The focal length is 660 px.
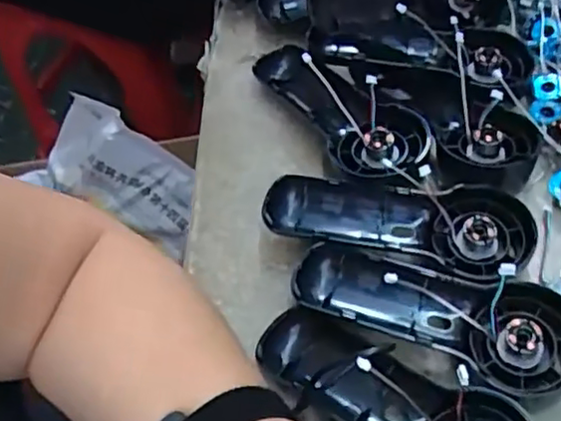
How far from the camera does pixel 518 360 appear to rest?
0.319 metres

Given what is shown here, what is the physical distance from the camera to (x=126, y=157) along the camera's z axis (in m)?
0.837

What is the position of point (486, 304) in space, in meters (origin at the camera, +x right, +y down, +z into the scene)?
(0.107, 0.049, 0.332)

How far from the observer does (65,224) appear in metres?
0.335

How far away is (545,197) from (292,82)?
0.627ft

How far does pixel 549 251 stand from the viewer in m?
0.372

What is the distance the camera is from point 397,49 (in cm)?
44.7

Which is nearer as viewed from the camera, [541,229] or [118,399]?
[118,399]

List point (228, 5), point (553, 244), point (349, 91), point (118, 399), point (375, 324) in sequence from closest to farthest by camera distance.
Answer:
point (118, 399)
point (375, 324)
point (553, 244)
point (349, 91)
point (228, 5)

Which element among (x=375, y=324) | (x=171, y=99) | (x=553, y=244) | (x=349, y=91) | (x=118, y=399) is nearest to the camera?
(x=118, y=399)

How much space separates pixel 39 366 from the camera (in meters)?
0.322

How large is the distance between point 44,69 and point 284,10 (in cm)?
84.3

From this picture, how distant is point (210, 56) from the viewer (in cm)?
51.1

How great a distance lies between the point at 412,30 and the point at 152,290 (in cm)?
25.0

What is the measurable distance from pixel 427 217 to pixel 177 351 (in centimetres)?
15.9

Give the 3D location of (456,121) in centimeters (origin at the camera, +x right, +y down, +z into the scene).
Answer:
(11.5, -5.8, 41.6)

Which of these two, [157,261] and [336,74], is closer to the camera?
[157,261]

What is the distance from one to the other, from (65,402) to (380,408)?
149 millimetres

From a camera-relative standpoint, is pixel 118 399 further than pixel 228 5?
No

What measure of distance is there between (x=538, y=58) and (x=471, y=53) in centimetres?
5.0

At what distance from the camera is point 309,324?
35.0cm

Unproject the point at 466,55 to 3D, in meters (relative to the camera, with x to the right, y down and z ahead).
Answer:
(0.127, -0.106, 0.434)

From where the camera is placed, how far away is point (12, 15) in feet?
3.739
